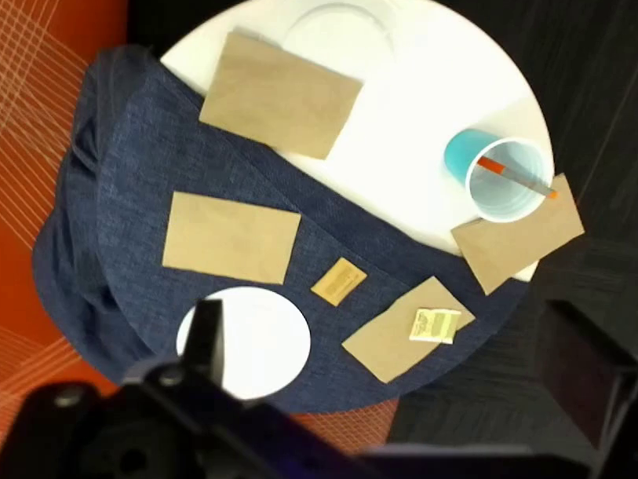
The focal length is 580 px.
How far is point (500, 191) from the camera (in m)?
0.67
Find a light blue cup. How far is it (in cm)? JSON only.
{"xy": [506, 202], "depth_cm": 65.7}
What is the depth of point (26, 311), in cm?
108.4
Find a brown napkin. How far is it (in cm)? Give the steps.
Position in the image: (280, 100)
Endpoints: (214, 75), (344, 121)
Span in the image = sqrt((344 - 214)^2 + (121 - 75)^2) = 138 px
Actual span ≈ 16.3 cm
Distance = focal length * actual span / span in the image = 580 * 16.3 / 138 = 68.5 cm
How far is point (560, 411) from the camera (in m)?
1.93
